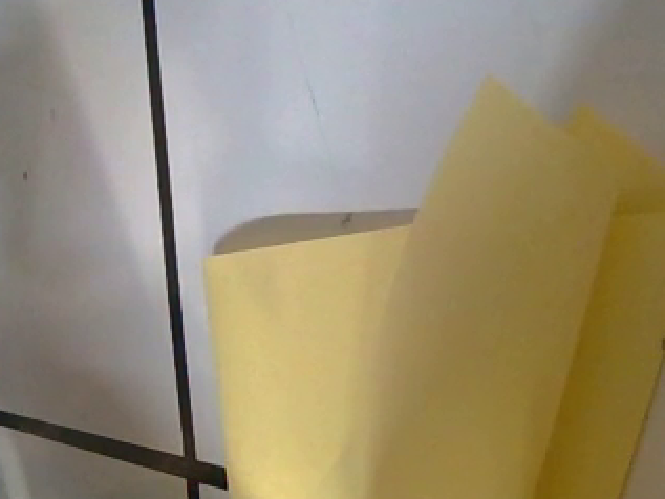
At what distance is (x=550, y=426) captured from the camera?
8.6 cm

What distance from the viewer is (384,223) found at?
0.106m

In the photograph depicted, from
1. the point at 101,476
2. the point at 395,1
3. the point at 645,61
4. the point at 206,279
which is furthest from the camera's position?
the point at 101,476

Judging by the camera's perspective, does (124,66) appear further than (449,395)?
Yes

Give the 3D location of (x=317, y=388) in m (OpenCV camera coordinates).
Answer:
(-0.002, 0.019, 0.114)

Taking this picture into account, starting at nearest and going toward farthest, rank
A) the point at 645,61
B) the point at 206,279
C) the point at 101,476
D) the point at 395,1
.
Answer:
the point at 645,61
the point at 395,1
the point at 206,279
the point at 101,476

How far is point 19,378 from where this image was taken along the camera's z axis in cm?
19.6

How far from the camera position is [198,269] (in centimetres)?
13.8

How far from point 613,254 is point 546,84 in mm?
20

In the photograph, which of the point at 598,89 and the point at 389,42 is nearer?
the point at 598,89

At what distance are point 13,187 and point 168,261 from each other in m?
0.064

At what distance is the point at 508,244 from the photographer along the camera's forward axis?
8.7cm

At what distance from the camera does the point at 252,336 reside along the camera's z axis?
126mm

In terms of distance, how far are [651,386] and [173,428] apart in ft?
0.303

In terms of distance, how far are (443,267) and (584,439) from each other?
24mm

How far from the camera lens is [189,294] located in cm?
14.1

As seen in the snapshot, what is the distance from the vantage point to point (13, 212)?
190mm

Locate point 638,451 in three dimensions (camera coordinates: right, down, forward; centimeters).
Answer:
(3.1, 2.1, 8.2)

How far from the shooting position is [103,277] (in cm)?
16.2

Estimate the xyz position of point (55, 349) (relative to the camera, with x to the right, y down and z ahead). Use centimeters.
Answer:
(-6.0, 2.2, 18.1)

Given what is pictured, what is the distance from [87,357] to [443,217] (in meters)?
0.101

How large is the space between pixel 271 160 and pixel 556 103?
0.048 metres
